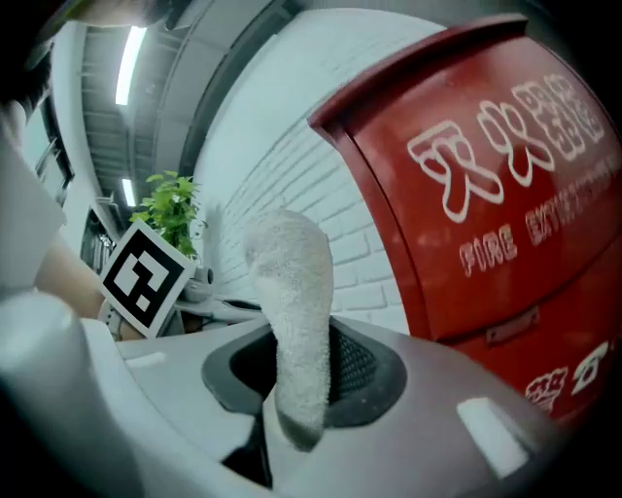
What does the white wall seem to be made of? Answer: Painted brick.
How far into the scene is the cloth seen at (290,302), counting from the camera, in inches? Tell me briefly. Answer: About 3.0 inches.
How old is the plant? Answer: Can't tell from the photo.
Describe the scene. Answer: A fisheye view shows a pale, fuzzy, elongated object in front of a gripper. A red box with Chinese characters and English lettering stands on the right by a white brick wall. On the left there is a black-and-white square marker, with a green leafy plant and ceiling lights behind it.
In this picture, how far from the camera is the surface at (332,157), in inches? Tell me briefly. Answer: It's 15.1 inches away.
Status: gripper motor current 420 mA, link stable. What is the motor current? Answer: The gripper motor current is 420 mA.
